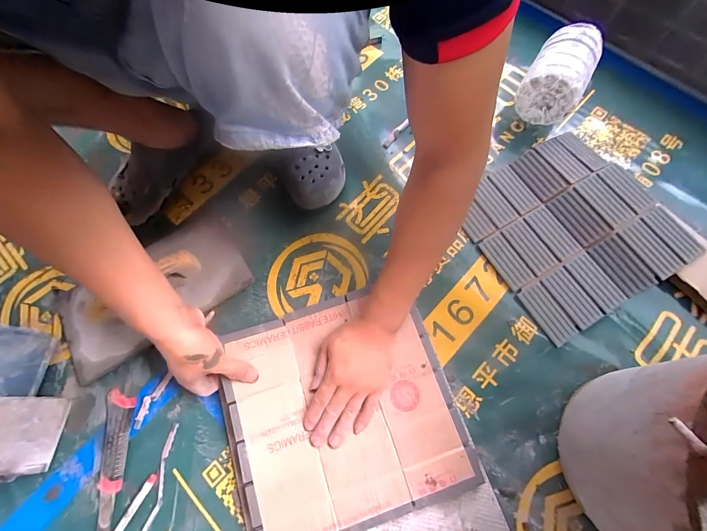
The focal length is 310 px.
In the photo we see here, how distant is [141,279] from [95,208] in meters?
0.079

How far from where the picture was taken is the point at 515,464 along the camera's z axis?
1.407ft

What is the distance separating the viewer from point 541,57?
0.543 meters

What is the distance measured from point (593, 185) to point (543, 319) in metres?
0.257

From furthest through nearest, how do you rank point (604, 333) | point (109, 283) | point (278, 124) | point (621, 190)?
point (621, 190), point (604, 333), point (109, 283), point (278, 124)

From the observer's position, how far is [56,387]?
0.472 meters

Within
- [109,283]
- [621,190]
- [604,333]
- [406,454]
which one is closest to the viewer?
[109,283]

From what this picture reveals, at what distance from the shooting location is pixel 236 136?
0.223 m

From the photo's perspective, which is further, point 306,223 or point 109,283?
point 306,223

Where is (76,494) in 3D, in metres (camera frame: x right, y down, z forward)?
(-0.385, 0.318, 0.429)

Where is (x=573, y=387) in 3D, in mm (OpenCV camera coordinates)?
(323, 179, 453)

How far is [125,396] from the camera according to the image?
453mm

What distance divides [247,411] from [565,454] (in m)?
0.426

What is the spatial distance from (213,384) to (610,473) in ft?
1.529

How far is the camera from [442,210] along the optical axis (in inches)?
13.40

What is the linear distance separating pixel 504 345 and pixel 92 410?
2.059ft

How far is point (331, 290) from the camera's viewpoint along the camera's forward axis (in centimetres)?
51.1

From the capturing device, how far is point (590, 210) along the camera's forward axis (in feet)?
1.710

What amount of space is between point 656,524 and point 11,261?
90.8 centimetres

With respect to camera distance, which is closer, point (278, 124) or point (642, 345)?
point (278, 124)

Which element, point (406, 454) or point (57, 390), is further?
point (57, 390)

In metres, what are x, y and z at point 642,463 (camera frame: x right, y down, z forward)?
(0.255, 0.175, 0.272)

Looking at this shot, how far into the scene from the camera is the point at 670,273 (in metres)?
0.478
